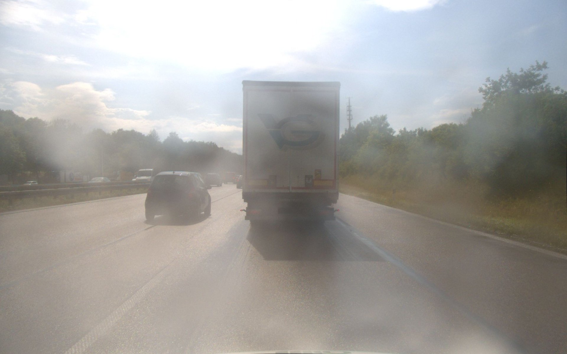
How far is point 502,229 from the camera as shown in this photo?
13.6 meters

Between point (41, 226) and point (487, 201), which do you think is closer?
point (41, 226)

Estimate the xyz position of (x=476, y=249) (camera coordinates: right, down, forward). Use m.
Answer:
(3.98, 1.52, 10.09)

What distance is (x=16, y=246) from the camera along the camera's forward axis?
9.77 metres

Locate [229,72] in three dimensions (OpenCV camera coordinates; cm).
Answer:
(-149, -247, 1215)

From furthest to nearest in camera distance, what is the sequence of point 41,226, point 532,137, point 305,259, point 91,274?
1. point 532,137
2. point 41,226
3. point 305,259
4. point 91,274

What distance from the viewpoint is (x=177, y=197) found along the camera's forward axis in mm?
14835

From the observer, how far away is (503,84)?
3409 centimetres

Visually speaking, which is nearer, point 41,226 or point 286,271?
point 286,271

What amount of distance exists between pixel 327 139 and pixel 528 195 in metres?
16.6

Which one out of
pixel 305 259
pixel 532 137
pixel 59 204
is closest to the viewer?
pixel 305 259

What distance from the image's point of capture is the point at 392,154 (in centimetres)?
5945

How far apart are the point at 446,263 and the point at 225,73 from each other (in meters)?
6.89

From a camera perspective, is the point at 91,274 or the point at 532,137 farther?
the point at 532,137

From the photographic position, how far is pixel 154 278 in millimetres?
6884

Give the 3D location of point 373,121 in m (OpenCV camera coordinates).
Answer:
(2.17, -1.29, 12.11)

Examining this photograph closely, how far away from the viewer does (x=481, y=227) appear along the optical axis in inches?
588

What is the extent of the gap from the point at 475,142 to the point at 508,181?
3.16 m

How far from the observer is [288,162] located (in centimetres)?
1250

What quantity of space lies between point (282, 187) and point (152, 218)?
5.06 m

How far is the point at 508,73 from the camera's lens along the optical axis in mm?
33248

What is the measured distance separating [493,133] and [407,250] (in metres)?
20.8

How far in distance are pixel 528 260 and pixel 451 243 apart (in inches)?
91.8
